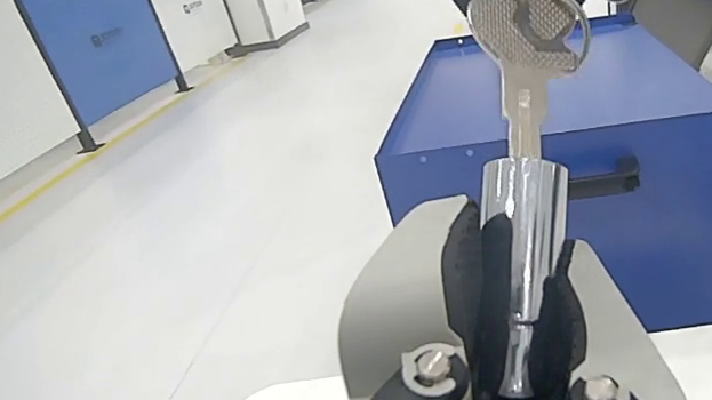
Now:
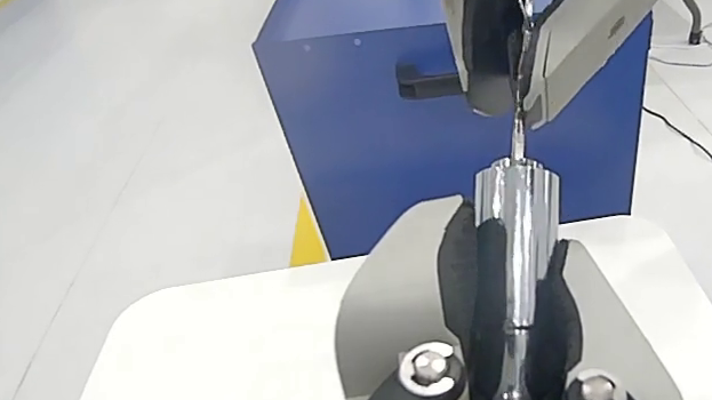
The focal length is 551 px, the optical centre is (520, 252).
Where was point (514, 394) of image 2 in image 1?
moved
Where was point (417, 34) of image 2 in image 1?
hidden
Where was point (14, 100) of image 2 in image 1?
[157, 198]
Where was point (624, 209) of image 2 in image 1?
out of view
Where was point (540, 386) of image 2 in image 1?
moved
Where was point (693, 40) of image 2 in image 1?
out of view
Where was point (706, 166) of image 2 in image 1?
out of view
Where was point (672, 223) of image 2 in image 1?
out of view
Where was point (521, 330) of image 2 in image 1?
moved
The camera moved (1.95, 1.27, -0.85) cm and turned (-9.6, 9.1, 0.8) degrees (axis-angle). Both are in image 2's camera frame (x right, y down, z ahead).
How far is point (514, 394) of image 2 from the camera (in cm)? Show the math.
Match in image 1: it moved, so can't triangulate
Depth by eye ≈ 11.1 cm
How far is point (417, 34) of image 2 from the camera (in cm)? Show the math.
Match in image 1: hidden, so can't triangulate
Depth by eye ≈ 54.6 cm
